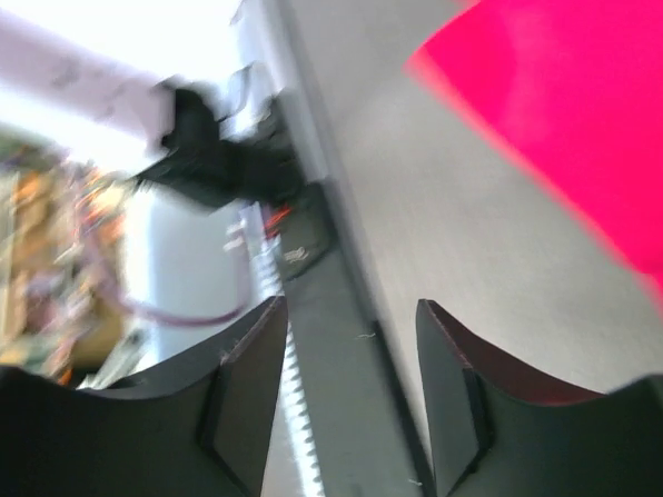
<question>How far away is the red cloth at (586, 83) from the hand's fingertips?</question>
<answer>7.1 in.</answer>
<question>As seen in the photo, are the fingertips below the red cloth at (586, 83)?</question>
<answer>Yes.</answer>
